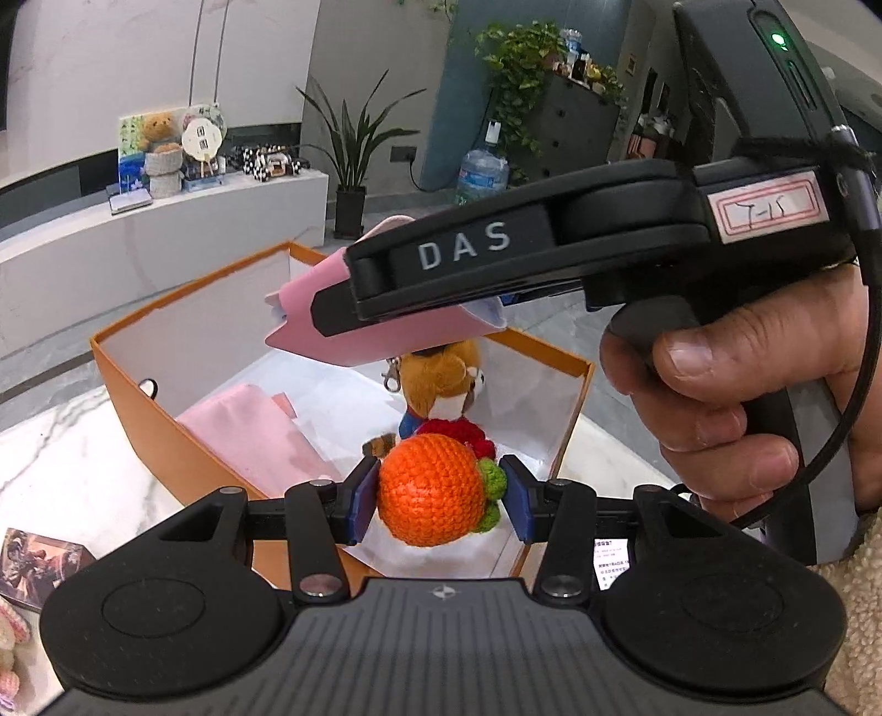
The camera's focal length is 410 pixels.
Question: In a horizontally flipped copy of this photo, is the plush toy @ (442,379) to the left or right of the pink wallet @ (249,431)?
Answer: Left

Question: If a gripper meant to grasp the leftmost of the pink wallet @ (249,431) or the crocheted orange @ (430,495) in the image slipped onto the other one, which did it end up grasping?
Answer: The crocheted orange

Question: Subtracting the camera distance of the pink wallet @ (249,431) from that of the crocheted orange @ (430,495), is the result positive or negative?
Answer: Negative

